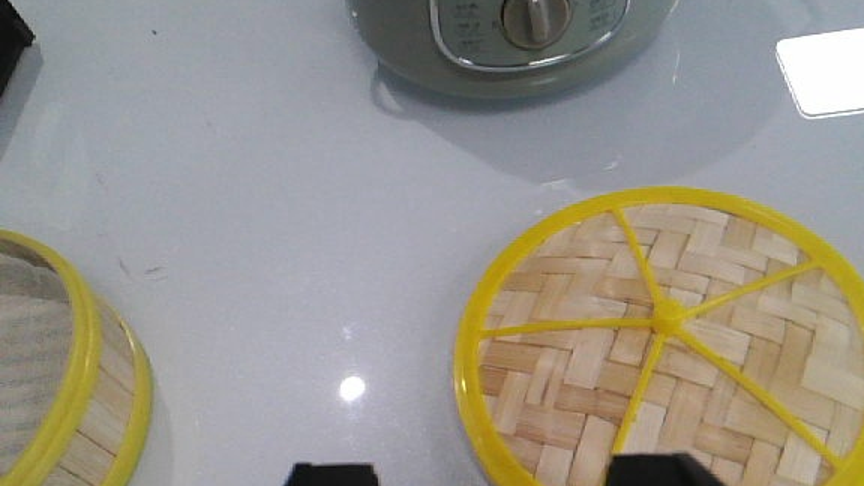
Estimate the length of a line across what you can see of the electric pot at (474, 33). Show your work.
Actual size ≈ 20.0 cm
Edges: (360, 33), (654, 33)
Size in pixels = 654 − 360 = 294 px
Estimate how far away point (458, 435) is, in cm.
39.4
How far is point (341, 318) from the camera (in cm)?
44.4
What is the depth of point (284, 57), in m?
0.59
